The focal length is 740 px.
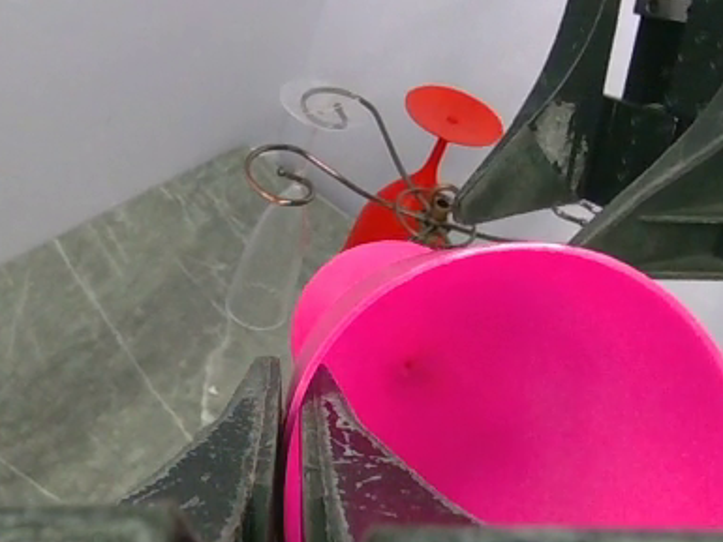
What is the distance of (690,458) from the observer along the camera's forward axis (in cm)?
14.2

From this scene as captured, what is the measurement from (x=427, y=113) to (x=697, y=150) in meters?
0.288

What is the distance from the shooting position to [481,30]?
821 mm

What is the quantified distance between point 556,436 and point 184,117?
75.2cm

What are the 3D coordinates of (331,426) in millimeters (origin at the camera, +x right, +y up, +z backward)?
(-4, -22, -105)

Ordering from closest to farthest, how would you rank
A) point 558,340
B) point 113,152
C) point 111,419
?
point 558,340
point 111,419
point 113,152

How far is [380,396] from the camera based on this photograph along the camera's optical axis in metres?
0.194

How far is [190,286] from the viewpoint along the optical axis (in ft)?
2.622

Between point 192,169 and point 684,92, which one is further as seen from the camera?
point 192,169

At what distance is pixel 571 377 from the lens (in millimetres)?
168

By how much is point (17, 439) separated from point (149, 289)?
220 mm

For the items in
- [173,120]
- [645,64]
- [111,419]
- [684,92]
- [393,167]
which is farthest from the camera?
[393,167]

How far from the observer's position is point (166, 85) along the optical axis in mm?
780

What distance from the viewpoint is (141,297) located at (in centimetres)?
76.3

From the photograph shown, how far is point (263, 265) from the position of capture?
2.006 feet

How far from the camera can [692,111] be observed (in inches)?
12.03

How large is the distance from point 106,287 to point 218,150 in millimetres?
278

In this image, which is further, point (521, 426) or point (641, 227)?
point (641, 227)

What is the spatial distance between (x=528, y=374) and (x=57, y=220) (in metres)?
0.699

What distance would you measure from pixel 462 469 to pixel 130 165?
0.716m

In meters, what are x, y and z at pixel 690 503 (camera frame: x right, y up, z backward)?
(0.061, -0.044, -0.141)

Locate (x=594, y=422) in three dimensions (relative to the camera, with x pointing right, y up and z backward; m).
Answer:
(0.051, -0.033, -0.164)

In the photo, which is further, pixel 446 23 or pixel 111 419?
pixel 446 23
